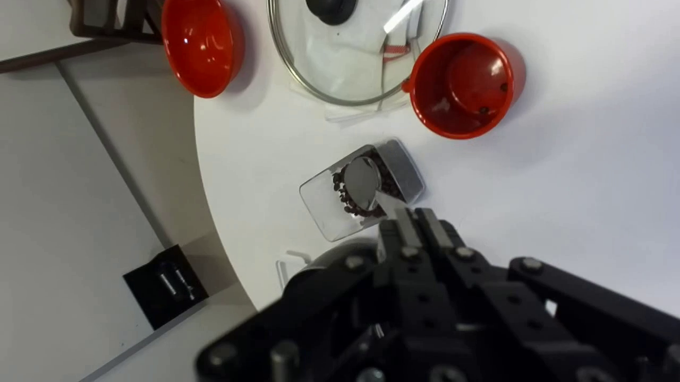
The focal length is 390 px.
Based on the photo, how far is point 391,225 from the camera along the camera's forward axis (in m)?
0.16

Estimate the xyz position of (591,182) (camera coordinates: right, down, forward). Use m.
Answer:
(0.241, -0.009, 0.375)

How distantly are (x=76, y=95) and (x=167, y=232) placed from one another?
63.6cm

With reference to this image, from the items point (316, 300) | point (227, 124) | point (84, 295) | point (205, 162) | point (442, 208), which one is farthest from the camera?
point (84, 295)

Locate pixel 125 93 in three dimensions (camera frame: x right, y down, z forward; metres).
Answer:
(-0.896, -0.410, 1.627)

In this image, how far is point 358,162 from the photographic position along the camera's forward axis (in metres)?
0.50

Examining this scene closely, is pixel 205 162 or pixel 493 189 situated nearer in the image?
pixel 493 189

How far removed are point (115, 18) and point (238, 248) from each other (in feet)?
3.69

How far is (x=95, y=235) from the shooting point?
4.349ft

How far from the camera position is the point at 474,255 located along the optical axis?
127 millimetres

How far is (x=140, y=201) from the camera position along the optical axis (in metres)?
1.47

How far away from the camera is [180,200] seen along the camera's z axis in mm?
1562

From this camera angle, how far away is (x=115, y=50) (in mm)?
1683

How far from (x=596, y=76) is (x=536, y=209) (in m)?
0.14

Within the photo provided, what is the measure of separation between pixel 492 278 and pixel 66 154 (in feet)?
5.35

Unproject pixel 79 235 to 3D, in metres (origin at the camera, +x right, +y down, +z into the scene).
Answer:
(-0.862, 0.145, 1.292)

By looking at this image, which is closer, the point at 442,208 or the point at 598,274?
the point at 598,274

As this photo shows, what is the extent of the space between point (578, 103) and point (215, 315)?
1.39 meters

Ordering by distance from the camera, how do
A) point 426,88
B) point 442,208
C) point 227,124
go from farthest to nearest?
point 227,124 > point 442,208 > point 426,88

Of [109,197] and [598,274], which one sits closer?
[598,274]

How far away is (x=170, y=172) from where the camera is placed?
159.1cm

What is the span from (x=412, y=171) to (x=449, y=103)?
0.10 meters

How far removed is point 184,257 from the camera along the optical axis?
1.34m
